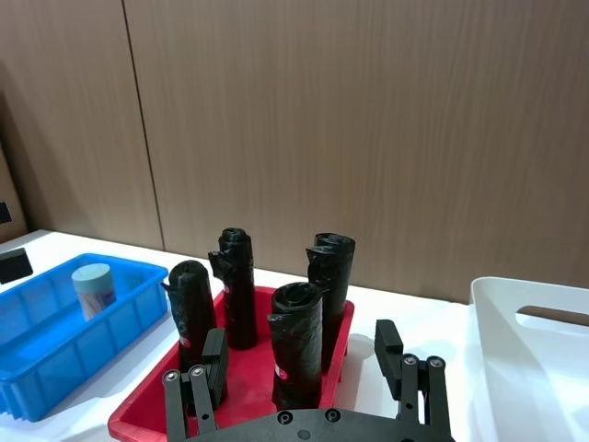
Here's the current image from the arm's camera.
Query: what is distance of the point seen at column 94, row 287 to the camera
Report lengths in inches. Round it. Number only.
Result: 20
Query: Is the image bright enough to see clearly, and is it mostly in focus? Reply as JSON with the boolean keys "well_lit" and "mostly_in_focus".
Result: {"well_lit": true, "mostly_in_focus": true}
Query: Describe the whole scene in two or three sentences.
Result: Four black plastic rolls stand upright in a red tray on a white surface, with a dark gripper reaching in from the bottom of the view. To the left is a blue bin holding a small container with a pale blue lid, and to the right is part of a white bin with a handle opening. Behind everything is a wood-grain panel.
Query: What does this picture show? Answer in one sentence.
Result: A dark gripper is in front of a red tray holding upright black plastic rolls, with a blue bin on one side and a white bin on the other.
